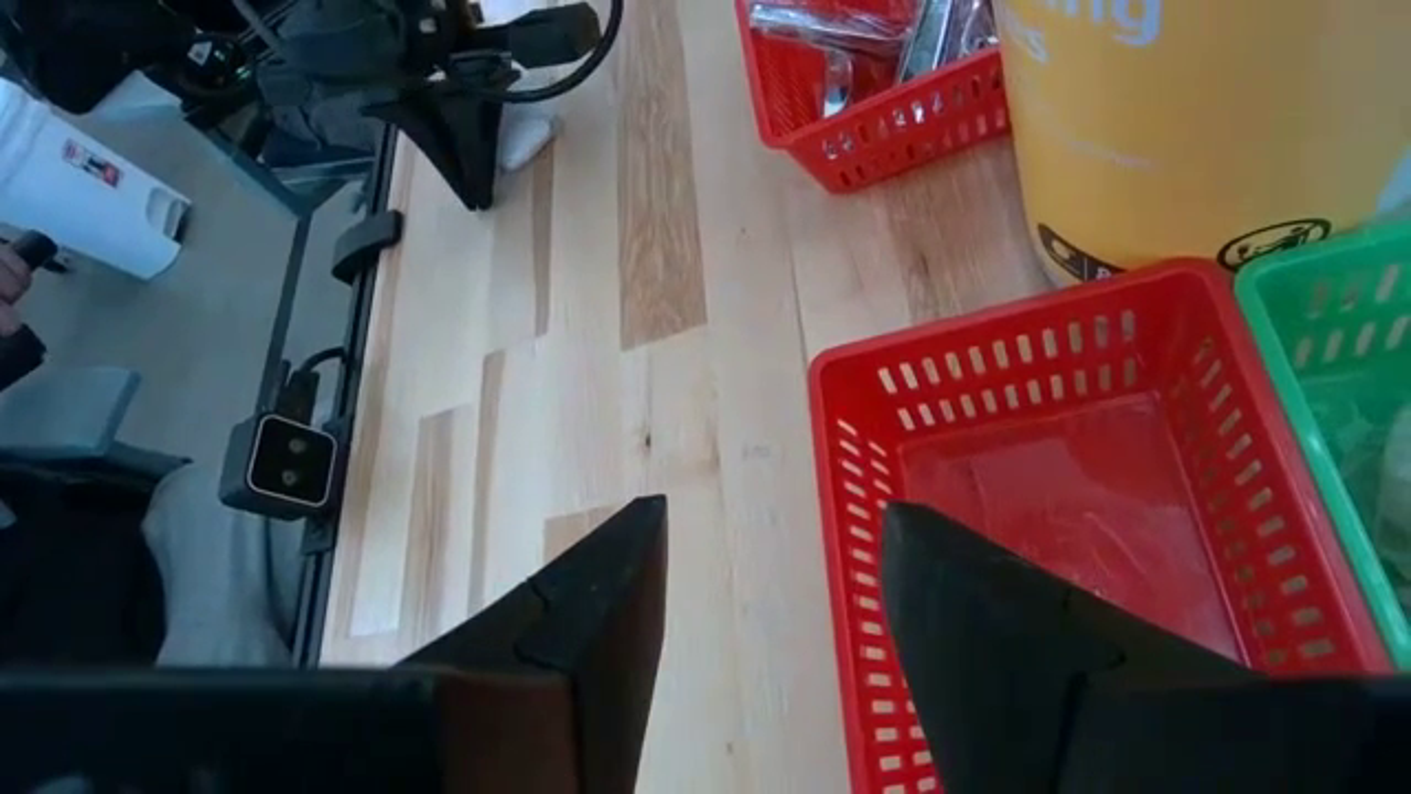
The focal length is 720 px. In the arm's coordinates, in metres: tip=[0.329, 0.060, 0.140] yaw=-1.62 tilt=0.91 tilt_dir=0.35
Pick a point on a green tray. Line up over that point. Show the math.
Green tray: at (1326, 294)
Spot straight below the gripper: (950, 639)
Error right in the picture ≈ 0.113 m
Error up in the picture ≈ 0.075 m
Picture right, in the arm's axes = (cos(yaw), sin(yaw)) = (cos(-1.62), sin(-1.62)) = (-0.049, -0.999)
Picture up, in the arm's axes = (-sin(yaw), cos(yaw)) = (0.999, -0.049)
Move = error right · picture right + error up · picture up = 0.113 · (-0.049, -0.999) + 0.075 · (0.999, -0.049) = (0.069, -0.117) m
Goal = tip + move = (0.329, 0.060) + (0.069, -0.117) = (0.398, -0.057) m
Length of the move = √(0.069² + (-0.117)²) = 0.136 m
Already lined up (within 0.02 m)? 0.136 ≥ 0.02, so no
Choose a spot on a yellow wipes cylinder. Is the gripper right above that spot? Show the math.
Yellow wipes cylinder: at (1213, 111)
Spot straight below the gripper: (950, 639)
Error right in the picture ≈ 0.083 m
Error up in the picture ≈ 0.083 m
Picture right, in the arm's axes = (cos(yaw), sin(yaw)) = (cos(-1.62), sin(-1.62)) = (-0.049, -0.999)
Picture up, in the arm's axes = (-sin(yaw), cos(yaw)) = (0.999, -0.049)
Move = error right · picture right + error up · picture up = 0.083 · (-0.049, -0.999) + 0.083 · (0.999, -0.049) = (0.079, -0.087) m
Goal = tip + move = (0.329, 0.060) + (0.079, -0.087) = (0.408, -0.027) m
Length of the move = √(0.079² + (-0.087)²) = 0.118 m
Lined up (within 0.02 m)? 0.118 ≥ 0.02, so no
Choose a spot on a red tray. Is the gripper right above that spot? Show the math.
Red tray: at (1065, 415)
Spot straight below the gripper: (950, 639)
Error right in the picture ≈ 0.048 m
Error up in the picture ≈ 0.069 m
Picture right, in the arm's axes = (cos(yaw), sin(yaw)) = (cos(-1.62), sin(-1.62)) = (-0.049, -0.999)
Picture up, in the arm's axes = (-sin(yaw), cos(yaw)) = (0.999, -0.049)
Move = error right · picture right + error up · picture up = 0.048 · (-0.049, -0.999) + 0.069 · (0.999, -0.049) = (0.067, -0.051) m
Goal = tip + move = (0.329, 0.060) + (0.067, -0.051) = (0.396, 0.009) m
Length of the move = √(0.067² + (-0.051)²) = 0.084 m
Lined up (within 0.02 m)? 0.084 ≥ 0.02, so no
